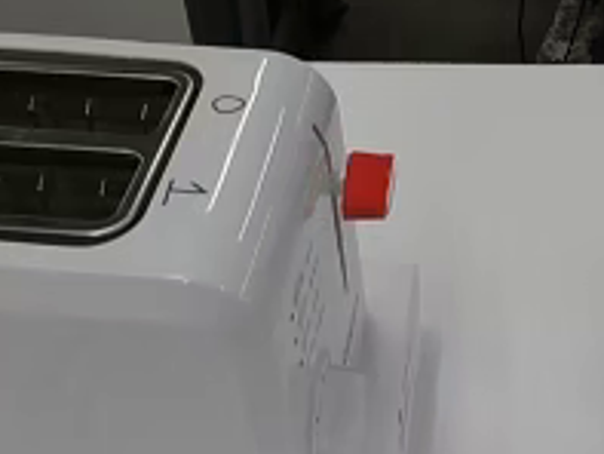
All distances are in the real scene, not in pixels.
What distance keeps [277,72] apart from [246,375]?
5.10 inches

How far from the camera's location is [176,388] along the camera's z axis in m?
0.35

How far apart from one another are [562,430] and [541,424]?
0.01 metres

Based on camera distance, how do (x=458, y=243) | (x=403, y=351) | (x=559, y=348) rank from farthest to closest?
(x=458, y=243), (x=559, y=348), (x=403, y=351)

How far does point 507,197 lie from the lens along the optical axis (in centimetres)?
65.7

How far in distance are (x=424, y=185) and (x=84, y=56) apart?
325 mm

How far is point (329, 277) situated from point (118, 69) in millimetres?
129

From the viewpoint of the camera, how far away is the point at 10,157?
37.7 centimetres

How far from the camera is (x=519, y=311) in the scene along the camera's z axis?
58.5 cm

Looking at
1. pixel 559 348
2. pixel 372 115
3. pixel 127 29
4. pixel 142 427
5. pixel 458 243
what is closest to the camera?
pixel 142 427

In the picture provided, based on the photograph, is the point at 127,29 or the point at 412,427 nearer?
the point at 412,427

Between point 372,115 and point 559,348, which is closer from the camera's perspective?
point 559,348

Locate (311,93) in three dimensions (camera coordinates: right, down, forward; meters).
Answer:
(0.004, -0.056, 0.390)

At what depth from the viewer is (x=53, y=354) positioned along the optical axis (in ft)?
1.14

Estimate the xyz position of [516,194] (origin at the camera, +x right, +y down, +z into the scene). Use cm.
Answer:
(15.4, -2.3, 65.9)

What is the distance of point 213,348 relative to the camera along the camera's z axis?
330 millimetres

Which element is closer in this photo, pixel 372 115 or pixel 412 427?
pixel 412 427

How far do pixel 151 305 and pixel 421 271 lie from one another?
0.32m

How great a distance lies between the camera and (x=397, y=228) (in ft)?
2.12

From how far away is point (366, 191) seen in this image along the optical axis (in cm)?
38.8

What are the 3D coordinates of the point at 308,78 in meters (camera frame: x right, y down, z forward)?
(0.003, -0.063, 0.394)

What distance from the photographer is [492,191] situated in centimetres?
66.2

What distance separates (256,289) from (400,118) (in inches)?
16.88
